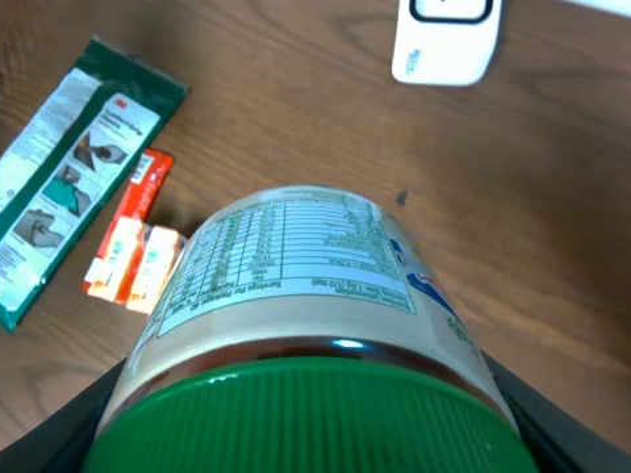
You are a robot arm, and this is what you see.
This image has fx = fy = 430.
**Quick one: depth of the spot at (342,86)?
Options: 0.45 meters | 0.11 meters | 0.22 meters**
0.45 meters

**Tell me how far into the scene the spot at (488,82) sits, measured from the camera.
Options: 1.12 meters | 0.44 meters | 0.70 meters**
0.44 meters

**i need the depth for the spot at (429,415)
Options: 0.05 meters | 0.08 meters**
0.05 meters

